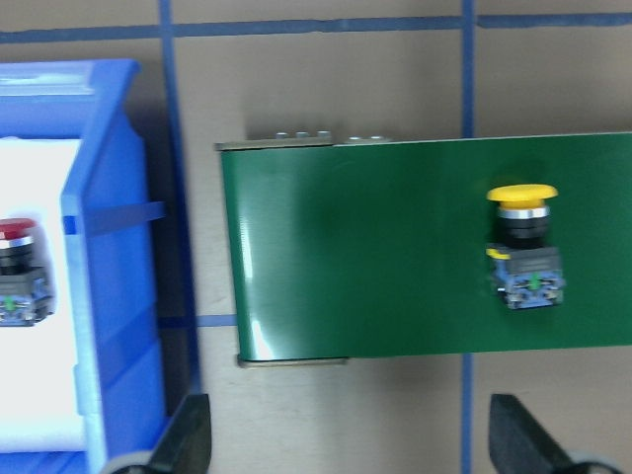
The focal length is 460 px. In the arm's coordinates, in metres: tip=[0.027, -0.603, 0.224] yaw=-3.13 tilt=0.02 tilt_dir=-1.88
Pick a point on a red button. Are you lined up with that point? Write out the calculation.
Red button: pixel (12, 227)
Where the gripper would land: (336, 298)
Gap right in the image ≈ -0.235 m
Gap up in the image ≈ 0.055 m
Image right, in the arm's axes = (cos(yaw), sin(yaw)) = (cos(-3.13), sin(-3.13)) = (-1.000, -0.012)
Image up, in the arm's axes = (-sin(yaw), cos(yaw)) = (0.012, -1.000)
Move = gap right × image right + gap up × image up = -0.235 × (-1.000, -0.012) + 0.055 × (0.012, -1.000) = (0.236, -0.052) m
Target = tip + move = (0.027, -0.603) + (0.236, -0.052) = (0.263, -0.655) m
Length of the move = √(0.236² + (-0.052)²) = 0.242 m
Lined up (within 0.02 m)? 0.242 ≥ 0.02, so no
